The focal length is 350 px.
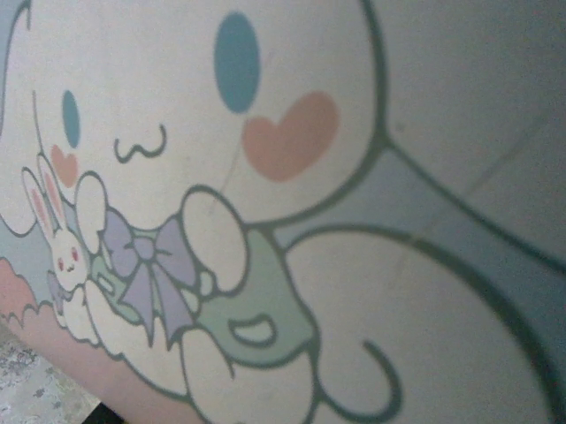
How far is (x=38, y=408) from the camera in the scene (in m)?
0.512
